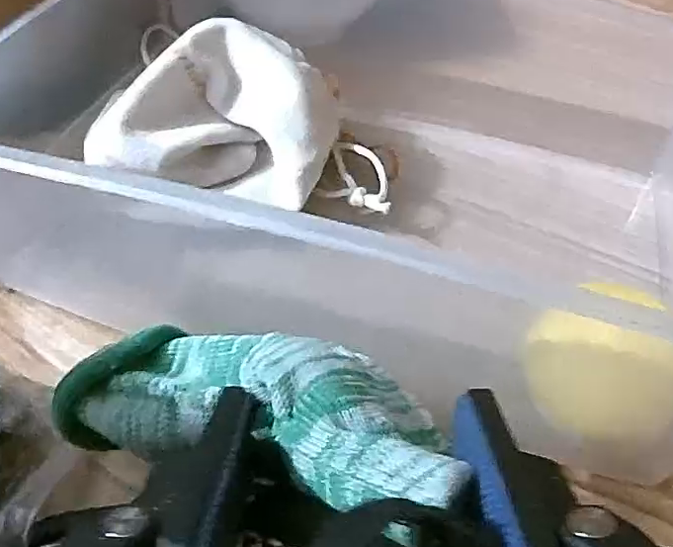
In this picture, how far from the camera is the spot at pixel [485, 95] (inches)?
Somewhere near 9.7 in.
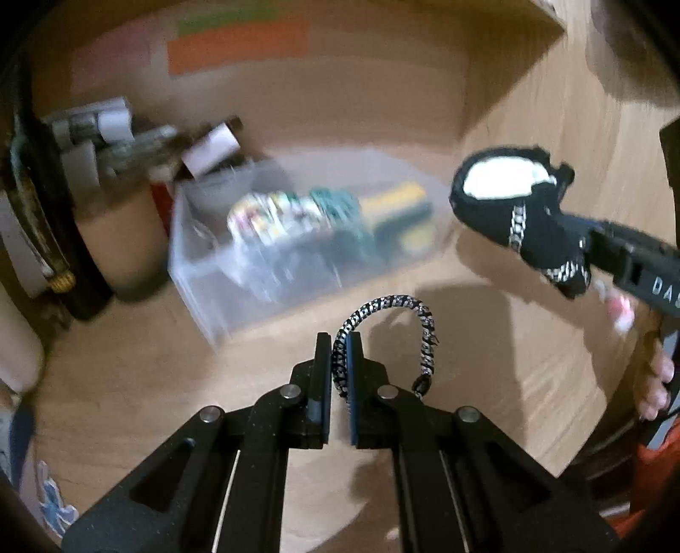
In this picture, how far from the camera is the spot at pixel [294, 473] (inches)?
Somewhere near 4.7 in.
